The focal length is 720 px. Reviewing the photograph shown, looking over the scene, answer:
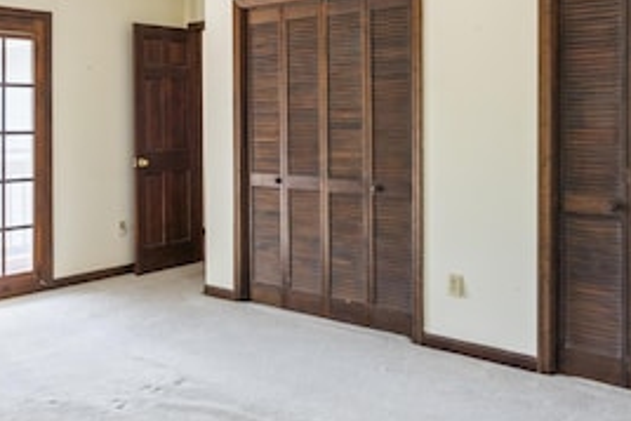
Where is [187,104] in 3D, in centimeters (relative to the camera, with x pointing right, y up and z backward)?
(-116, 95, -631)

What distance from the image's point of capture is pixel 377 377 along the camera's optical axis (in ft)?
12.8

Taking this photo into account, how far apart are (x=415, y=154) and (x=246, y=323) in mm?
1516

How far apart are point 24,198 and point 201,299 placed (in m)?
1.53

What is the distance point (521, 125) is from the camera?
4.06 meters

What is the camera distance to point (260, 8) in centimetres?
495

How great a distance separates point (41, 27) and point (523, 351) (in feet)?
12.8

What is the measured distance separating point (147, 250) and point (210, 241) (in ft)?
3.08

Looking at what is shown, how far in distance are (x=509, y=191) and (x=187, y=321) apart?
2.12 metres

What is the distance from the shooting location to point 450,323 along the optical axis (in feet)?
14.4

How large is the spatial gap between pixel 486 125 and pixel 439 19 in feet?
2.18

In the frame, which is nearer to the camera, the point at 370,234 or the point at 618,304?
the point at 618,304

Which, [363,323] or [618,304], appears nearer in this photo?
[618,304]

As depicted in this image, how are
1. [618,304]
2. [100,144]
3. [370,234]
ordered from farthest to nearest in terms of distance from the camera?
[100,144]
[370,234]
[618,304]

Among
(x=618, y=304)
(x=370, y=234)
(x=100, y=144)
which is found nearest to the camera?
(x=618, y=304)

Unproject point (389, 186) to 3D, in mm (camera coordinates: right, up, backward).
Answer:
(421, 156, -4552)

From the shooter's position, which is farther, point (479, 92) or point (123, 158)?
point (123, 158)

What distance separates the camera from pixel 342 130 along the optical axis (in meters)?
4.68

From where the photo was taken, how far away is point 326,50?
185 inches

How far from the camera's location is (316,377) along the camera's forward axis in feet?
12.6

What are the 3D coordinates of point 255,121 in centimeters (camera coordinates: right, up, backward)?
(-44, 64, -509)

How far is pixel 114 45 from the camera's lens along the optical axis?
18.7 ft

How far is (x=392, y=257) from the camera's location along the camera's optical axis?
15.1ft
